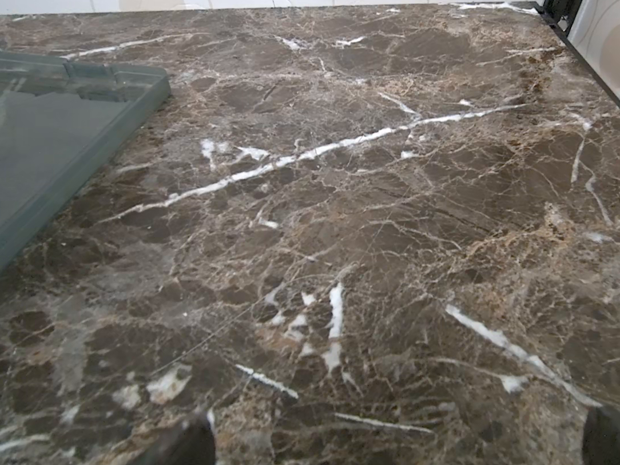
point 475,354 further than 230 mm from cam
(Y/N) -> N.
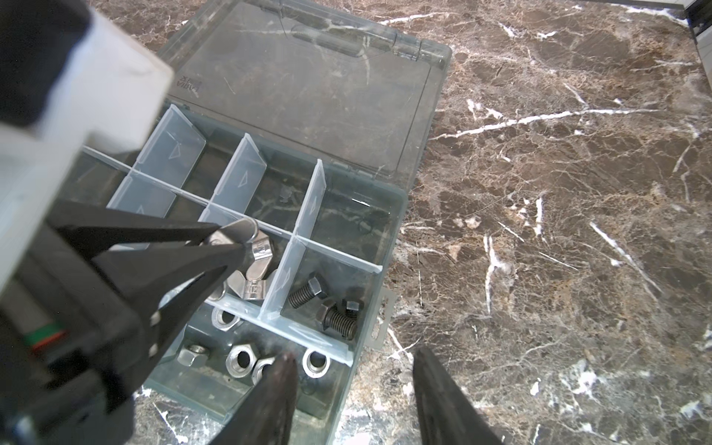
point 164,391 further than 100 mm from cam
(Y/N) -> Y.
